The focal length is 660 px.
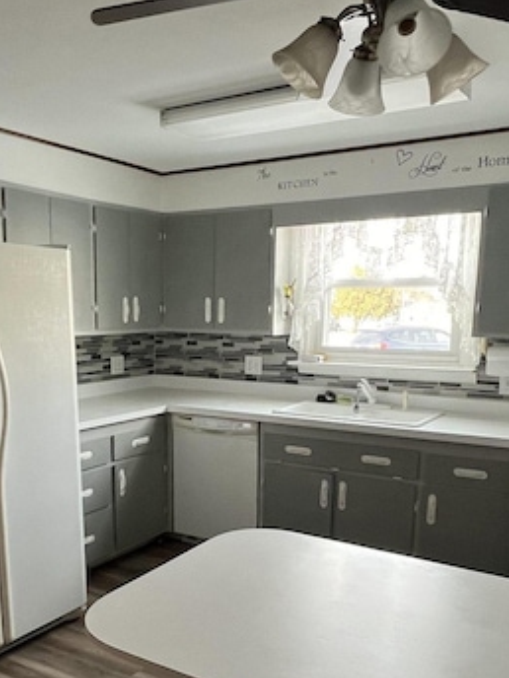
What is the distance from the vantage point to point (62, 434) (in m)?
2.94

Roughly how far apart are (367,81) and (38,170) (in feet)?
8.05

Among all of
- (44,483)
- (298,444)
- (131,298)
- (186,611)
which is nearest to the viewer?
(186,611)

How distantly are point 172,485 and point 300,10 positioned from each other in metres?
2.76

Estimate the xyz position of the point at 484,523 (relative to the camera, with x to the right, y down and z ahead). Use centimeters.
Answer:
(107, 91, 306)

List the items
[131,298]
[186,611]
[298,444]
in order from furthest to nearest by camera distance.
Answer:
[131,298], [298,444], [186,611]

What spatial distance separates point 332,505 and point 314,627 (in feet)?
7.13

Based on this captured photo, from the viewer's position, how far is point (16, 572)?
2674 millimetres

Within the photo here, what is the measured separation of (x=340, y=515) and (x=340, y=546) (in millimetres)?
1689

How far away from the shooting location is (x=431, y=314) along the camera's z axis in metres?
3.91

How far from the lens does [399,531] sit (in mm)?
3252

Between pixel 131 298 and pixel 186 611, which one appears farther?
pixel 131 298

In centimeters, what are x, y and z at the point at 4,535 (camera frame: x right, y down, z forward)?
(-106, 85, 261)

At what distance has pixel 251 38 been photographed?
7.65 feet

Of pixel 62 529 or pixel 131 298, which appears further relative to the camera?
pixel 131 298

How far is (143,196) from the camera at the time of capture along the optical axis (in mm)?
4369

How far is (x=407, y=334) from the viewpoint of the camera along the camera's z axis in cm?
397

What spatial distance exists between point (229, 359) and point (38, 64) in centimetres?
237

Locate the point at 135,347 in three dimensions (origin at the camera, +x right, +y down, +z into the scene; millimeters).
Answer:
(-864, 124, 4639)

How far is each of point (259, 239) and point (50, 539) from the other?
2182mm

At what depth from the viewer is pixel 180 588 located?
4.78ft

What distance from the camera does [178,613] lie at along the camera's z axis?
1.33m
